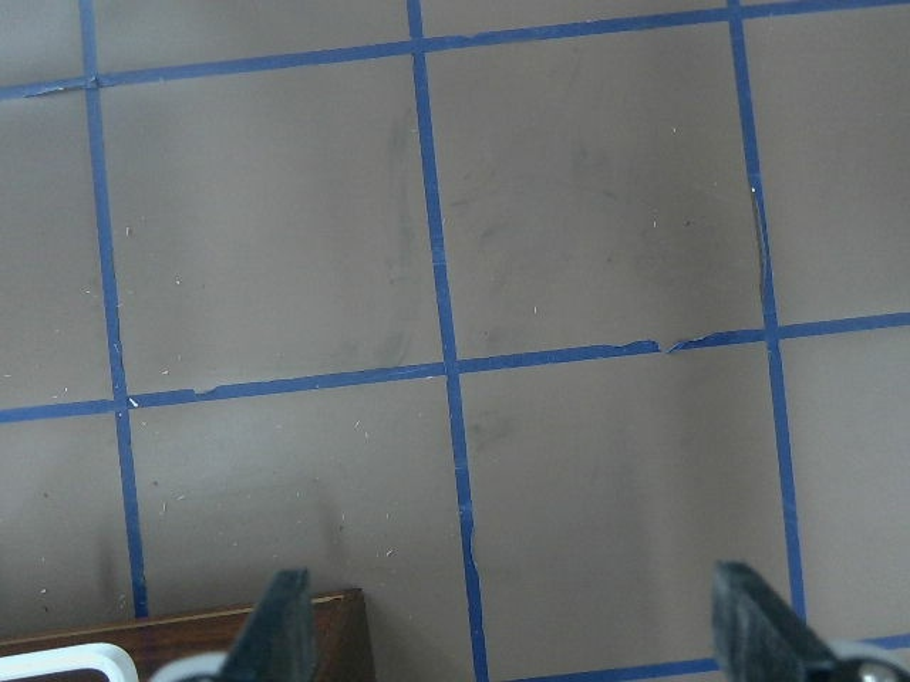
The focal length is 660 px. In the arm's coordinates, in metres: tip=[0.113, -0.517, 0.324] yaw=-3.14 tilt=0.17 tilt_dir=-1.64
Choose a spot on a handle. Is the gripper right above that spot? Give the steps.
Handle: at (108, 659)
Where the gripper would land: (474, 452)
Error right in the picture ~ -0.201 m
Error up in the picture ~ -0.094 m
Picture right, in the arm's axes = (cos(yaw), sin(yaw)) = (cos(-3.14), sin(-3.14)) = (-1.000, -0.002)
Picture up, in the arm's axes = (-sin(yaw), cos(yaw)) = (0.002, -1.000)
Move = error right * picture right + error up * picture up = -0.201 * (-1.000, -0.002) + (-0.094) * (0.002, -1.000) = (0.201, 0.094) m
Target = tip + move = (0.113, -0.517) + (0.201, 0.094) = (0.314, -0.423) m
Distance to move = sqrt(0.201**2 + 0.094**2) = 0.222 m
Lined up (within 0.02 m)? 0.222 >= 0.02, so no
